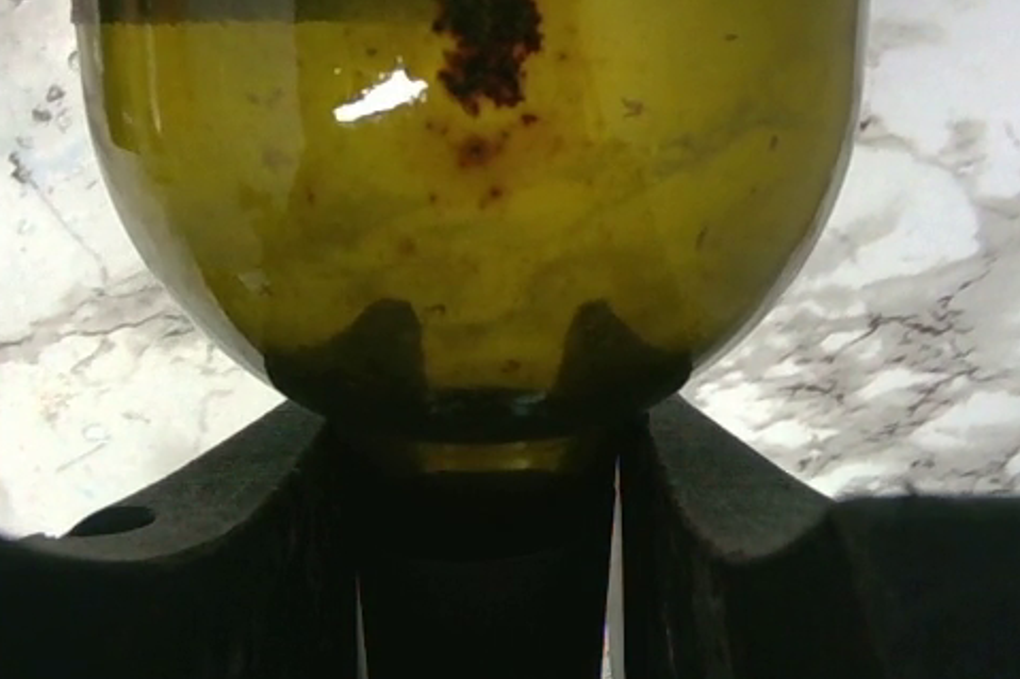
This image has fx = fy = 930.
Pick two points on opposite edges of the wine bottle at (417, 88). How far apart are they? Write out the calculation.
True size ≈ 8.0 cm
Opposite edges: (86, 88), (857, 88)
Size in the image = 857 − 86 = 771 px
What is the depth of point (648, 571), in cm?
8.1
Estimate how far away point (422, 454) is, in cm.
10.0
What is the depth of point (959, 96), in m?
0.283
